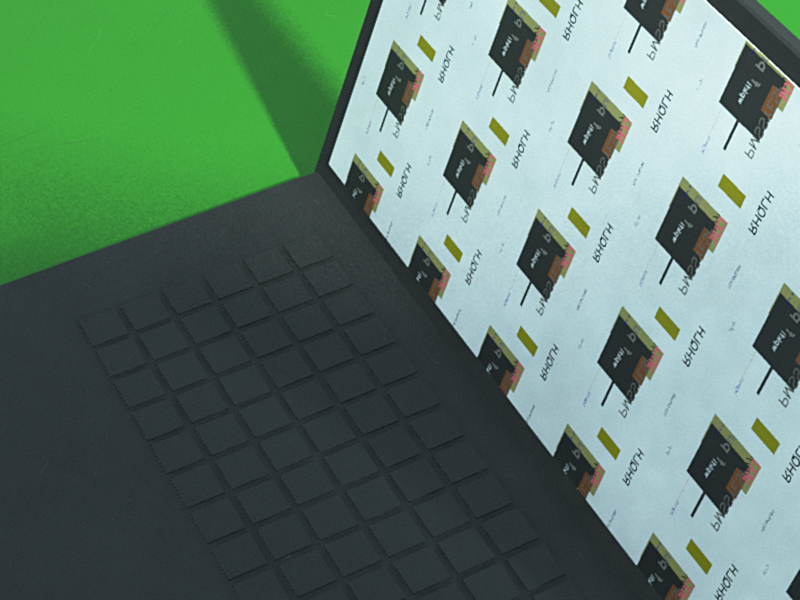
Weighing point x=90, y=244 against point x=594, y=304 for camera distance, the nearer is point x=594, y=304.
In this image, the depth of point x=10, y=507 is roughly 72.7 centimetres.
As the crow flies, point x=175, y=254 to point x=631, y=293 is 22.7 centimetres.
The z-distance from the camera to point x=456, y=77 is 76.2 centimetres.
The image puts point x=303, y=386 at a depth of 76.8 centimetres.
